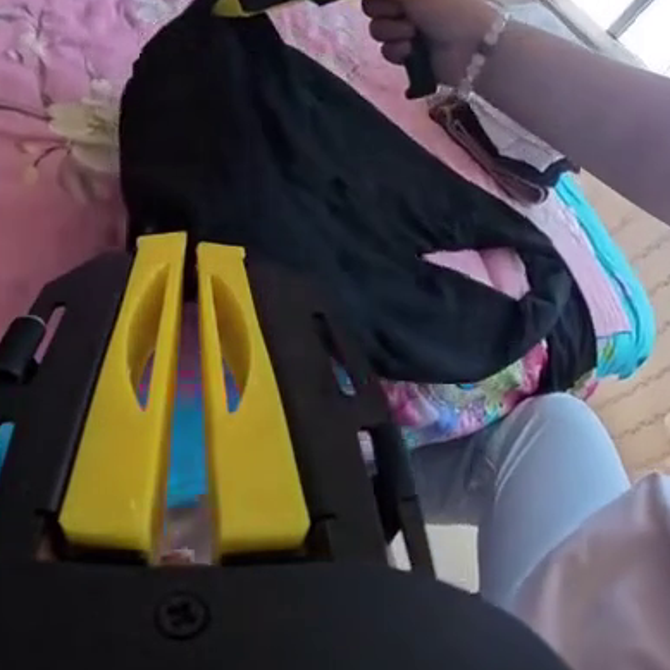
Prompt: 1 inch: is the surface at x=350, y=651 farther than that from the camera? (yes/no)
Response: yes

Prompt: Could you estimate how far the surface at x=612, y=322 is from the camera (inches)? A rough figure will do. Number only.
Response: 44

Prompt: Out of the surface at x=462, y=495 and the surface at x=6, y=47, which is closer in?
Response: surface at x=6, y=47

Prompt: i need the depth for the surface at x=579, y=207
(Unit: inches) A rough figure will do. Number only.
Response: 56

Prompt: I'm trying to figure out if the surface at x=519, y=236 or the surface at x=498, y=178 is closer to the camera. Which?
Response: surface at x=519, y=236

